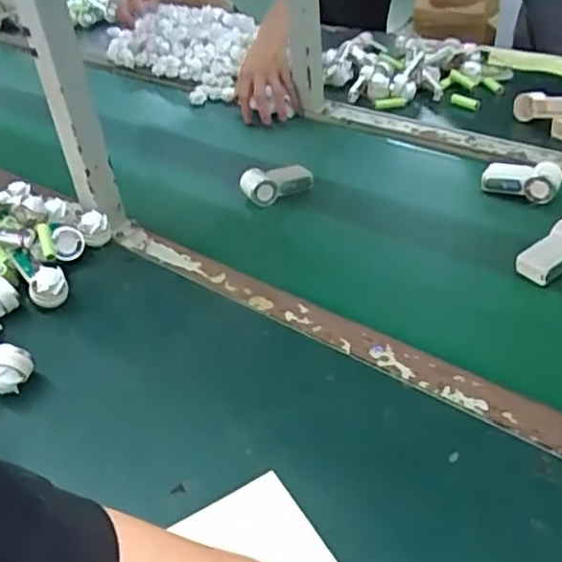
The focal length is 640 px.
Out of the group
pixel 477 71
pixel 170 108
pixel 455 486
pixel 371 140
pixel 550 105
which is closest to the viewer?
pixel 455 486

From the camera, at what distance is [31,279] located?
73.1cm

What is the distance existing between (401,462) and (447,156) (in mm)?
622

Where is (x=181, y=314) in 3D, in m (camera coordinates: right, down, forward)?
(-0.113, 0.037, 0.727)

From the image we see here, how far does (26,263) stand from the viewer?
75.5 centimetres

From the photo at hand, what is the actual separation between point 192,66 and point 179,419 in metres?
0.990

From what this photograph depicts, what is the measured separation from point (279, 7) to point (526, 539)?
962mm

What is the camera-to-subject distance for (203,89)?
1.339 m

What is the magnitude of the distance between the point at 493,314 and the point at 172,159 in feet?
2.005

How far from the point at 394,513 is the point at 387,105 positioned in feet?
2.737

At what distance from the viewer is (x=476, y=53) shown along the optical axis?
124.7cm

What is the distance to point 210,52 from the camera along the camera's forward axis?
1.420m

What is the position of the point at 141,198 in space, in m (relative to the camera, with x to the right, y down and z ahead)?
(-0.220, -0.131, 1.011)

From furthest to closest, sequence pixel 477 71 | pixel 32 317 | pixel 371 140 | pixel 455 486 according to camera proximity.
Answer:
pixel 477 71 → pixel 371 140 → pixel 32 317 → pixel 455 486

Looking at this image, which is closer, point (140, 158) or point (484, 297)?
point (484, 297)

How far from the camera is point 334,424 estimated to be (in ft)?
1.924

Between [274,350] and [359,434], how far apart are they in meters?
0.135

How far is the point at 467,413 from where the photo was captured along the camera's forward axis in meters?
0.574

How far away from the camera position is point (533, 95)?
1.025 m

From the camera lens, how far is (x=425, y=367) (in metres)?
0.618

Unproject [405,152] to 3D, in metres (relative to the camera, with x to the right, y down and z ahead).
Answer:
(0.209, -0.217, 1.069)

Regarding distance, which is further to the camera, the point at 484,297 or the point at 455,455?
the point at 484,297

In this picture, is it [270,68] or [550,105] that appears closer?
[550,105]
